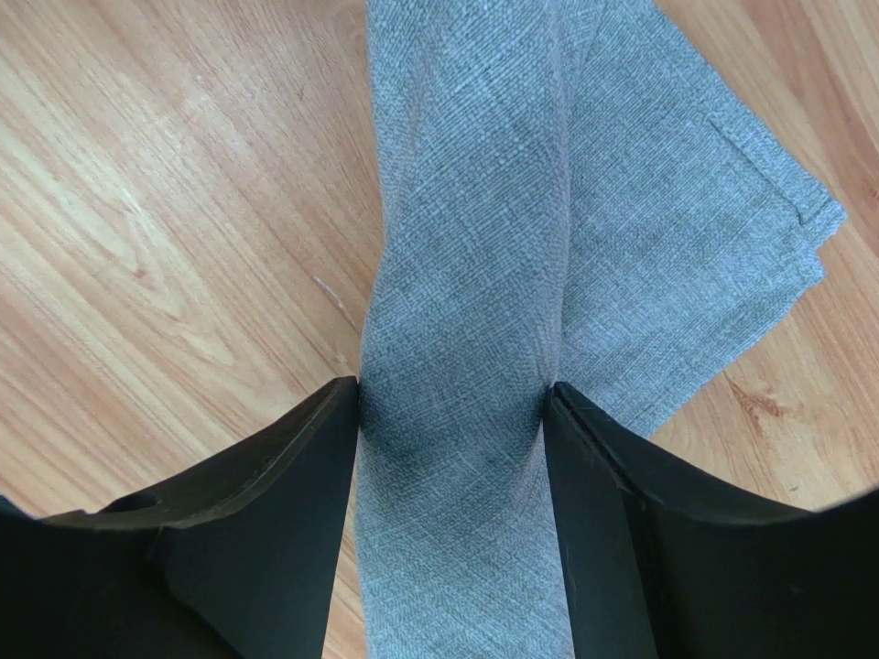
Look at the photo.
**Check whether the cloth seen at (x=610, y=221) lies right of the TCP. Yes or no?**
Yes

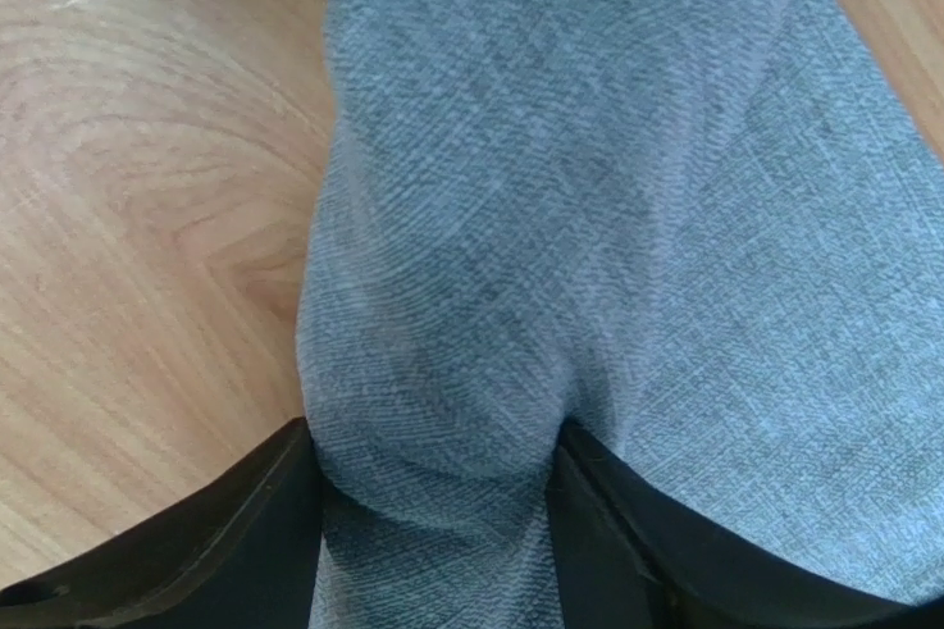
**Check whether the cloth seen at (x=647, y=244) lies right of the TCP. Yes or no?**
Yes

